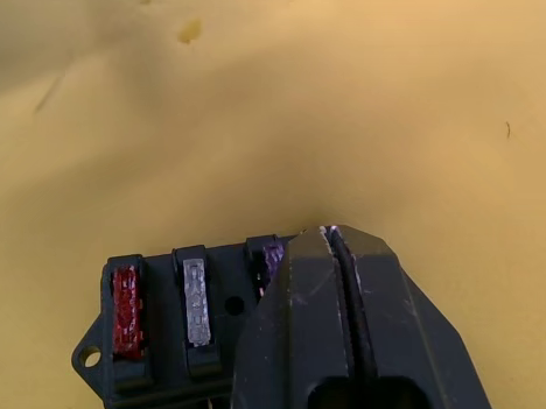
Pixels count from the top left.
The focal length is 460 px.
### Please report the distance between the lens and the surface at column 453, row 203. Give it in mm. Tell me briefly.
Approximately 124 mm.

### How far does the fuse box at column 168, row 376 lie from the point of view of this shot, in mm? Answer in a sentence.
The fuse box at column 168, row 376 sits about 101 mm away.

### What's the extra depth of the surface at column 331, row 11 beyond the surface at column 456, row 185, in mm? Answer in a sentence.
It's 44 mm farther away.

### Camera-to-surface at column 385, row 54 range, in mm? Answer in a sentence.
The surface at column 385, row 54 sits about 155 mm away.

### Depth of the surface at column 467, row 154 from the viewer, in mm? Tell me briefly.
Roughly 131 mm from the viewpoint.

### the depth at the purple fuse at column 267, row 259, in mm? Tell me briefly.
117 mm from the camera.

